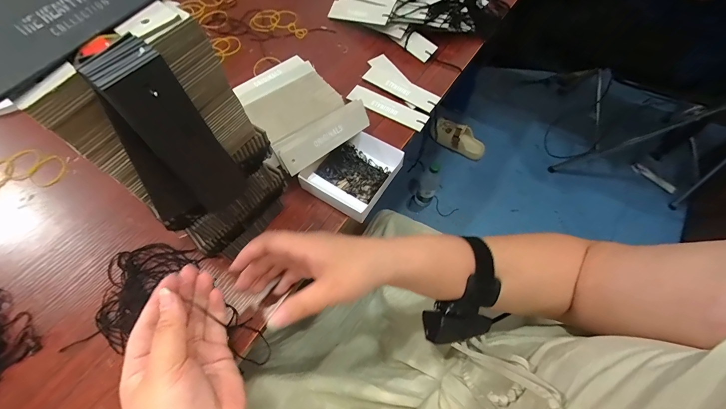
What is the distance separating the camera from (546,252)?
0.334 metres

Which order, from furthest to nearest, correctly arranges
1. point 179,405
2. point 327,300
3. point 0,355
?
point 0,355
point 327,300
point 179,405

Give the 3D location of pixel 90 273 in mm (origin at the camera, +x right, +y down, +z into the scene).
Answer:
(-312, 79, 368)

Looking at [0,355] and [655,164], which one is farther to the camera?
[655,164]

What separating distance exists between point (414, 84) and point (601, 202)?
1.124 metres

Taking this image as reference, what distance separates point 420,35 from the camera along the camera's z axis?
54.3 centimetres

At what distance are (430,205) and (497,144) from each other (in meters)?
0.429

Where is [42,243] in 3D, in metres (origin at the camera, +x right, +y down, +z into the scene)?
(-0.383, 0.046, 0.383)

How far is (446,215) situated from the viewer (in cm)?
123.6

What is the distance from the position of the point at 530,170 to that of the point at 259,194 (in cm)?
127.9

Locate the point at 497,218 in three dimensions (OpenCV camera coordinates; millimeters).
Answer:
(542, 55, 1290)

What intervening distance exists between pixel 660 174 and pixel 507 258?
139.4 centimetres

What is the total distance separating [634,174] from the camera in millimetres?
1282

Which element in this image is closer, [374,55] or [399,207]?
[374,55]

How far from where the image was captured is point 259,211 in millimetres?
357

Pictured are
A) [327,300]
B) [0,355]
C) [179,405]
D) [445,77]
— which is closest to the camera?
[179,405]

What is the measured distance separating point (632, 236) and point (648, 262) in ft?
3.939

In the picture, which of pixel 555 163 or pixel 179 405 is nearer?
pixel 179 405

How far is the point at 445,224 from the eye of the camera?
1.246 m

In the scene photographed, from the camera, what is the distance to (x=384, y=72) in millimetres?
519

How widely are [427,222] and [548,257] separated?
3.048ft

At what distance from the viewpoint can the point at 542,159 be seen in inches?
51.58

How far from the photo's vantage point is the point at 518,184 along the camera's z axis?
1.327 meters
